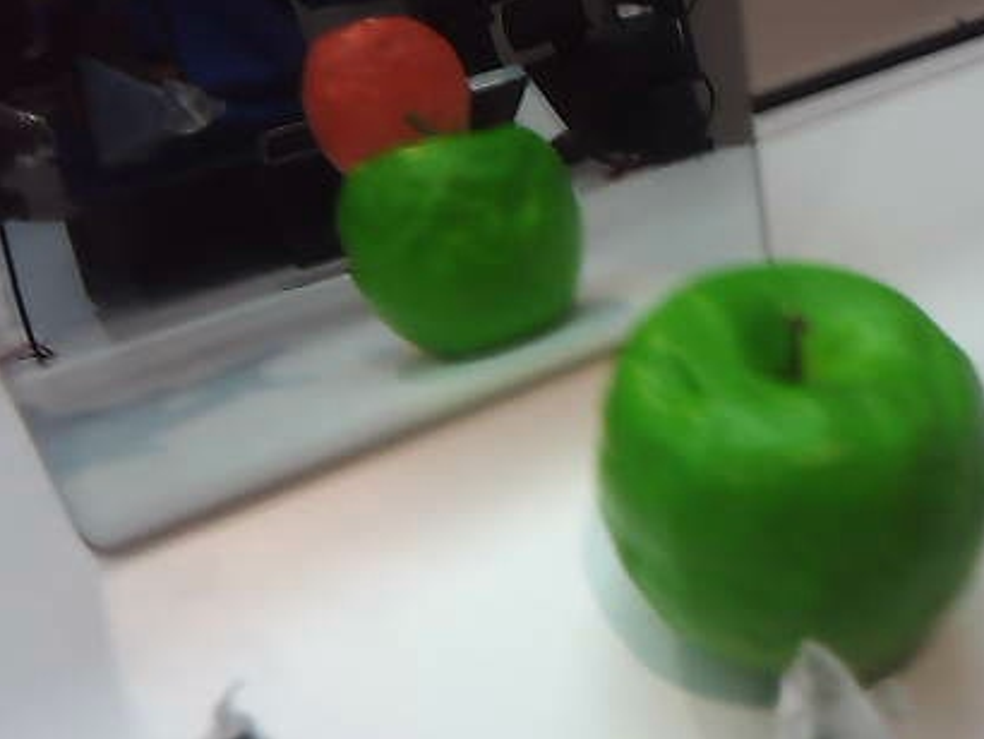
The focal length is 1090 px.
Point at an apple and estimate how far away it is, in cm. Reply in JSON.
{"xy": [798, 464], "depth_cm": 18.6}
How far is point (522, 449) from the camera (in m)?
0.282
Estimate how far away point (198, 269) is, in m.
0.247
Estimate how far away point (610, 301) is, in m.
0.304
